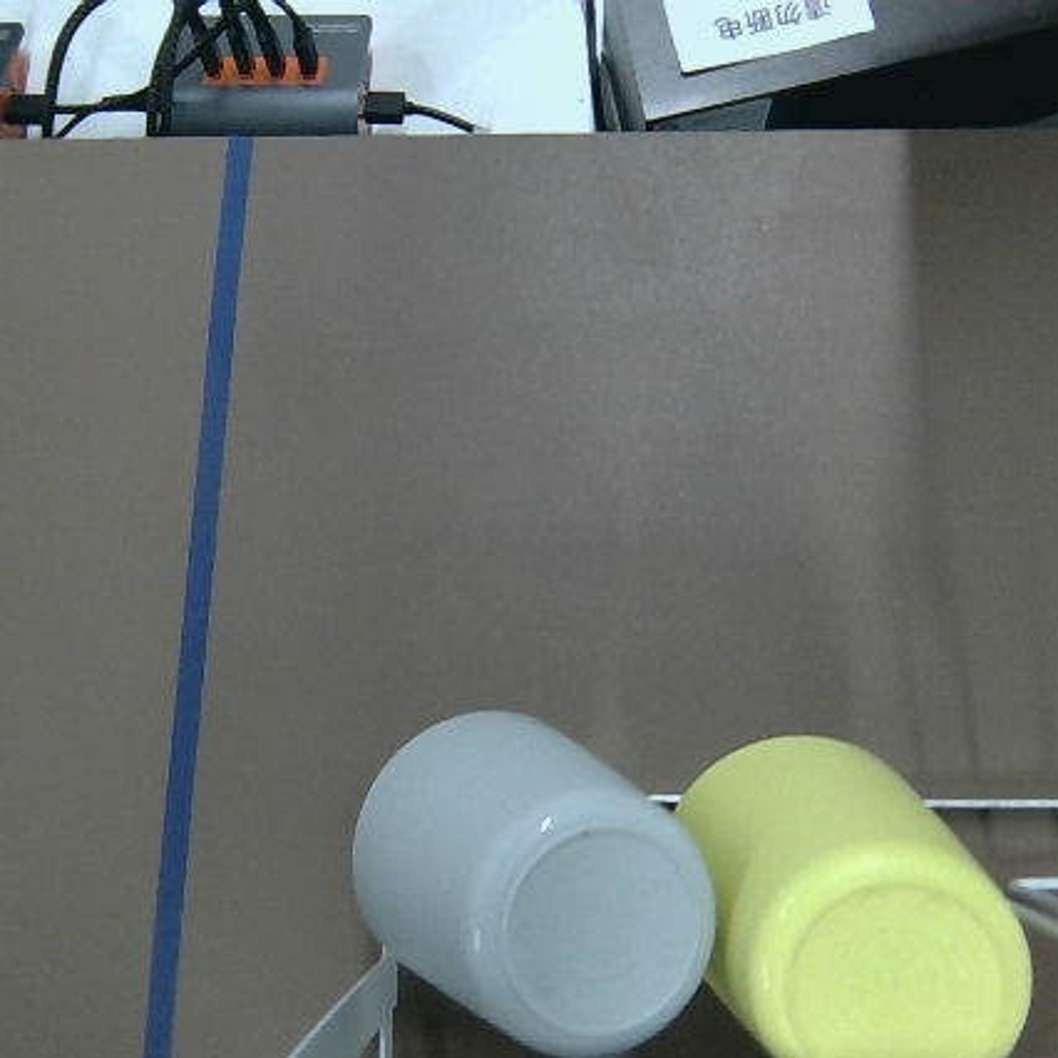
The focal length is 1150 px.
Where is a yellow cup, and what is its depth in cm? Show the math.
Location: (870, 954)
Opposite edges: (743, 1020), (947, 830)
Span in pixels = sqrt((947 - 743)**2 + (1020 - 830)**2) = 279 px
Physical span ~ 5.9 cm
Distance from the camera = focal length * physical span / span in pixels = 1150 * 5.9 / 279 = 24.3 cm
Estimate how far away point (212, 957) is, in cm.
40.1
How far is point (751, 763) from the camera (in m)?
0.294
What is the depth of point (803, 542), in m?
0.401
